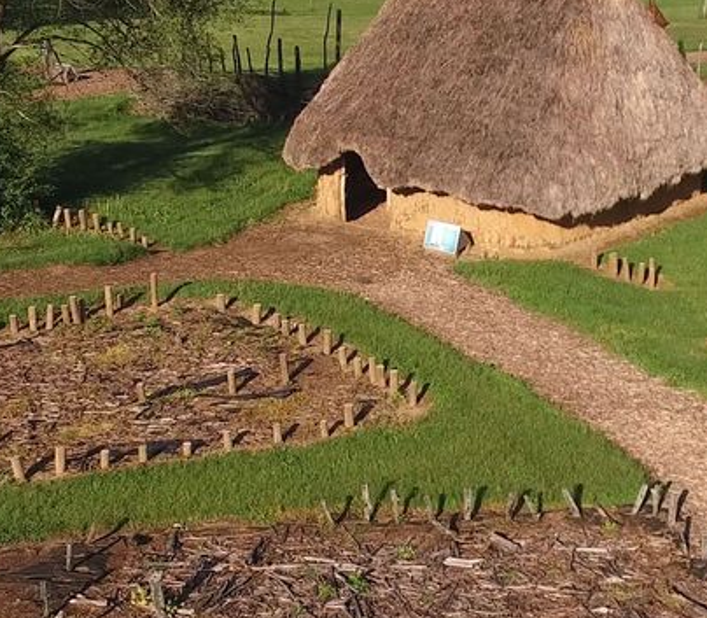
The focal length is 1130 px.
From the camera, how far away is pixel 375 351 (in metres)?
14.7

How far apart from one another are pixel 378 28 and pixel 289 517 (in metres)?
12.8

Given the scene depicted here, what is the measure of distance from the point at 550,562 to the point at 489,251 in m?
9.23

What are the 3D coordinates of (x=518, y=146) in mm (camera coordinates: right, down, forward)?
(2572, -2532, 18033)

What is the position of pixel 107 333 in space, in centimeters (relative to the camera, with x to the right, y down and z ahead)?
(-336, 33, 1521)

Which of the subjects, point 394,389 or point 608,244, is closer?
point 394,389

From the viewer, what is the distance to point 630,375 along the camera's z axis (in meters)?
14.5

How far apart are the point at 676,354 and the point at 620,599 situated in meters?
6.09

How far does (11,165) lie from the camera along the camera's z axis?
63.4 ft

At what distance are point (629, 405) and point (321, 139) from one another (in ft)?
27.2

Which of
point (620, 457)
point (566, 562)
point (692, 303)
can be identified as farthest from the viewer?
point (692, 303)

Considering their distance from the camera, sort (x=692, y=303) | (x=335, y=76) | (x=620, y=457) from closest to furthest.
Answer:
(x=620, y=457) → (x=692, y=303) → (x=335, y=76)

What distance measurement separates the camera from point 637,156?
739 inches

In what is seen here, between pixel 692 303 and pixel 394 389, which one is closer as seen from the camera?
pixel 394 389

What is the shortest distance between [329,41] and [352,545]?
32.0 meters

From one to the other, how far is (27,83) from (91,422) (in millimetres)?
8402

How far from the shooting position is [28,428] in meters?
12.4

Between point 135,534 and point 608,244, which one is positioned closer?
point 135,534

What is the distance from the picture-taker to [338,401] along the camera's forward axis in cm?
1333

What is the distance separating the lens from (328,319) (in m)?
15.9

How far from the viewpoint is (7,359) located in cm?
1424

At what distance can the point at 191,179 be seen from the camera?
76.5ft

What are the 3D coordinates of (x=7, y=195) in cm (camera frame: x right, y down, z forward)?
(-600, -197, 1940)
